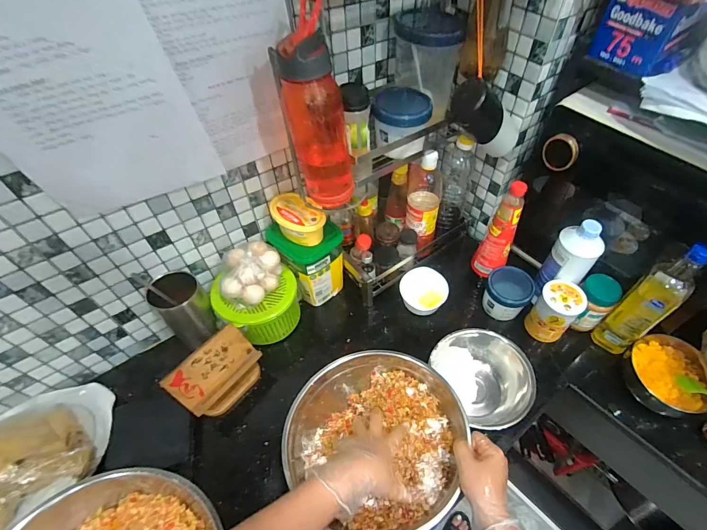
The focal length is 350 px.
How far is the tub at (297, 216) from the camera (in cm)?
67.5
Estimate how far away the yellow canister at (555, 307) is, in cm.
75.1
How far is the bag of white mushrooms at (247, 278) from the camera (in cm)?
66.8
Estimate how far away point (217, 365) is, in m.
0.605
